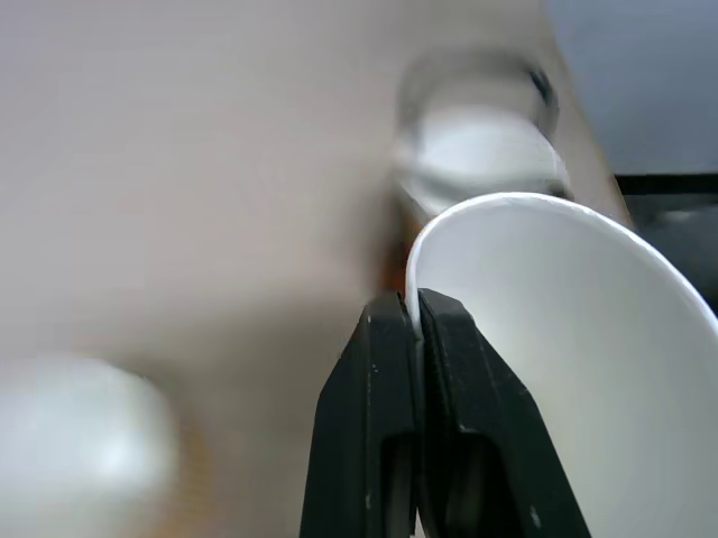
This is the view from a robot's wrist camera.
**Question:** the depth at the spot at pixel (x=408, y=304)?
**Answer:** 8.5 cm

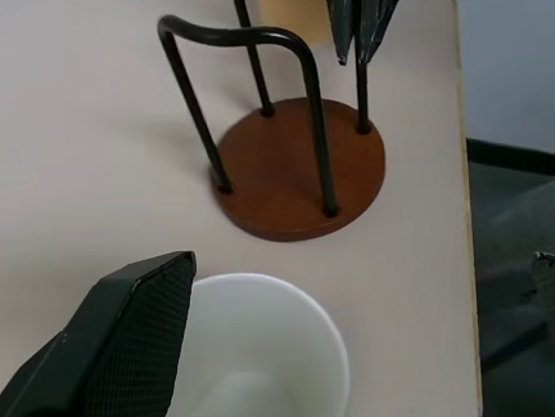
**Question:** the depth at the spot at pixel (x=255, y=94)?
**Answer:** 34.4 cm

